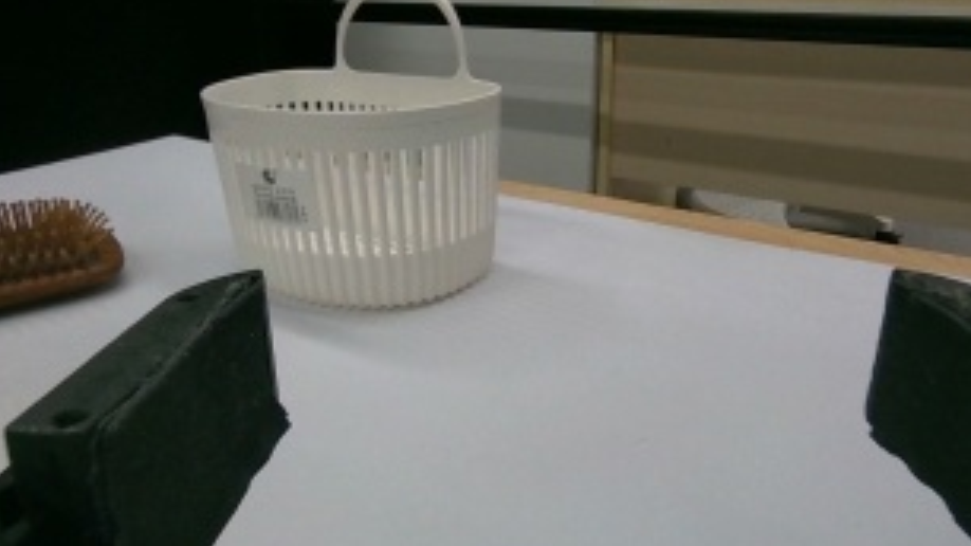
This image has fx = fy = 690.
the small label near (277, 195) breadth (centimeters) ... 2.5
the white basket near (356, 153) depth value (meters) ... 0.307
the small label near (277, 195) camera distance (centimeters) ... 32.4
